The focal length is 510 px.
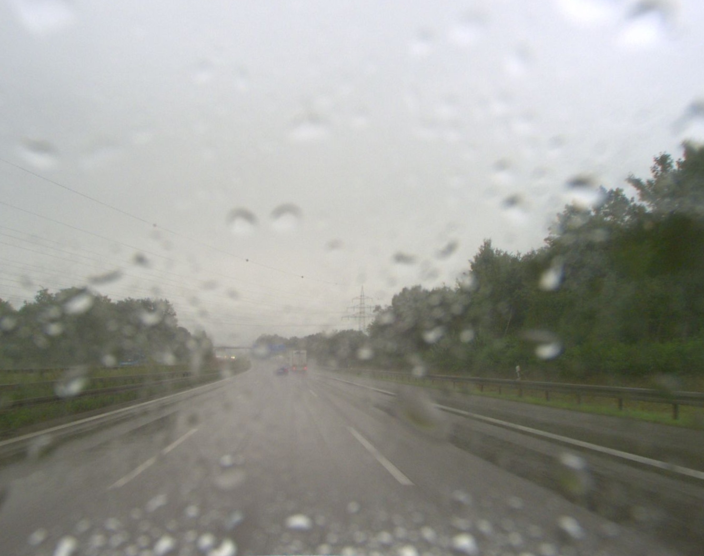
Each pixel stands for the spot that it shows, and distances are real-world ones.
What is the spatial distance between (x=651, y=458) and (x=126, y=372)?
2387 centimetres

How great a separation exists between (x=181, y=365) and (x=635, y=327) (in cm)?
3438

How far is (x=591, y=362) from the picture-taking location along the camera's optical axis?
24.8 meters

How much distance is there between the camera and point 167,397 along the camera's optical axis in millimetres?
23688

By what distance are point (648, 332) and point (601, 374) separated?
2.46 meters

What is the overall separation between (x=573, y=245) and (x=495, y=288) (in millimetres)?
9116

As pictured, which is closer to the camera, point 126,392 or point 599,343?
point 126,392

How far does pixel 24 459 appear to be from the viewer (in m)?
11.8

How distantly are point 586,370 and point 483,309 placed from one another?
19626 mm

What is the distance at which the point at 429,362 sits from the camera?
160 ft

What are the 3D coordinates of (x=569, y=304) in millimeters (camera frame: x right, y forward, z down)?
(12766, 33111, 1920)

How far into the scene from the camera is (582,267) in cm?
4482

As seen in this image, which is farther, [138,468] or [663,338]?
[663,338]

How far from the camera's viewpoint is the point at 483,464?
293 inches

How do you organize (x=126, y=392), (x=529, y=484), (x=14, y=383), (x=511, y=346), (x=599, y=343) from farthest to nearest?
(x=511, y=346)
(x=599, y=343)
(x=126, y=392)
(x=14, y=383)
(x=529, y=484)

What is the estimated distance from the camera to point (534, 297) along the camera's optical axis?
35999 mm

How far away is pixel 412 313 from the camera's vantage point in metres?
58.4

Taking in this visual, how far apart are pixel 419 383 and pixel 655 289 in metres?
14.0

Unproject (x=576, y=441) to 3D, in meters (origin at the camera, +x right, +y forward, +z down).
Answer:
(4.11, 9.82, 3.07)

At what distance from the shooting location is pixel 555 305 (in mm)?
34734

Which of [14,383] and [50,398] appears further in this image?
[50,398]

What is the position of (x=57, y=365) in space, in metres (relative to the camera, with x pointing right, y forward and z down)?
(-11.99, 18.96, 3.45)

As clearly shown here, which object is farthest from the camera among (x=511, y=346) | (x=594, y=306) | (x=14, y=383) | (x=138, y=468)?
(x=511, y=346)
